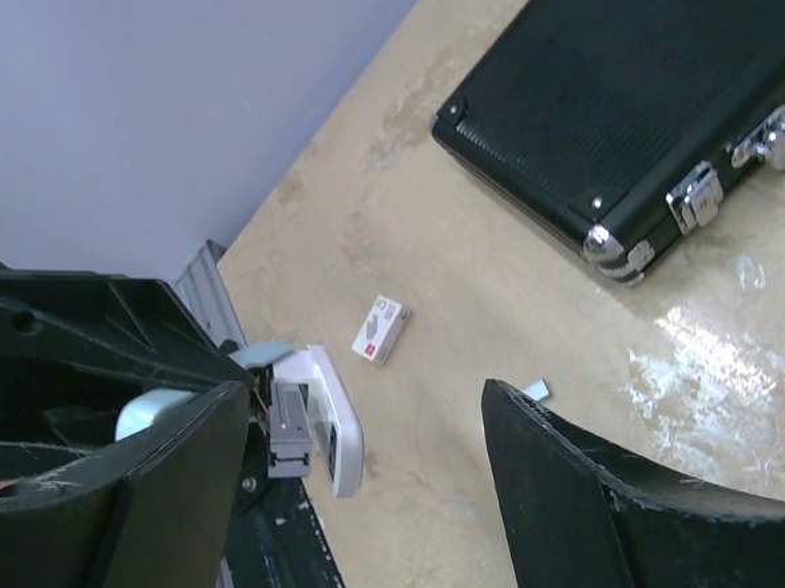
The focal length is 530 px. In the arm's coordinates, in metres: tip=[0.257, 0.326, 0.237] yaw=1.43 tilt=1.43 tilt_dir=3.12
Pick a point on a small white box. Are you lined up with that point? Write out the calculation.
Small white box: pixel (373, 344)
Going straight down, the gripper lands at: (622, 503)
Error right in the picture ~ -0.162 m
Error up in the picture ~ 0.148 m
Picture right, in the arm's axes = (cos(yaw), sin(yaw)) = (cos(1.43), sin(1.43)) = (0.140, 0.990)
Picture up, in the arm's axes = (-sin(yaw), cos(yaw)) = (-0.990, 0.140)
Move = error right * picture right + error up * picture up = -0.162 * (0.140, 0.990) + 0.148 * (-0.990, 0.140) = (-0.169, -0.140) m
New position = tip + move = (0.257, 0.326) + (-0.169, -0.140) = (0.088, 0.186) m
Distance to move = sqrt((-0.169)**2 + (-0.140)**2) = 0.219 m
Lined up (within 0.02 m)? 0.219 >= 0.02, so no
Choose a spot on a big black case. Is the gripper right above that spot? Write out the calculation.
Big black case: pixel (602, 112)
Going straight down, the gripper lands at: (622, 503)
Error right in the picture ~ 0.060 m (measured parallel to the ground, though from here the point appears left of the landing spot)
Error up in the picture ~ 0.213 m
Picture right, in the arm's axes = (cos(yaw), sin(yaw)) = (cos(1.43), sin(1.43)) = (0.140, 0.990)
Picture up, in the arm's axes = (-sin(yaw), cos(yaw)) = (-0.990, 0.140)
Move = error right * picture right + error up * picture up = 0.060 * (0.140, 0.990) + 0.213 * (-0.990, 0.140) = (-0.202, 0.089) m
New position = tip + move = (0.257, 0.326) + (-0.202, 0.089) = (0.055, 0.415) m
Distance to move = sqrt((-0.202)**2 + 0.089**2) = 0.221 m
Lined up (within 0.02 m)? 0.221 >= 0.02, so no
